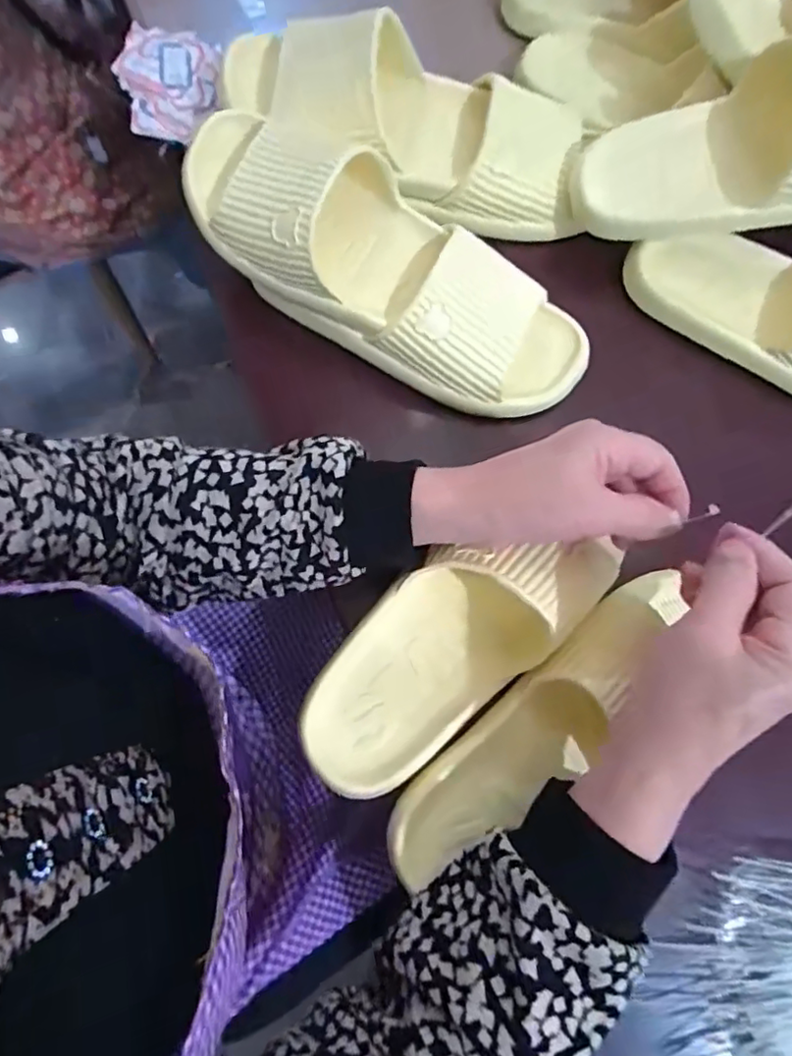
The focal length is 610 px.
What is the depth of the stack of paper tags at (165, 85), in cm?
51.7
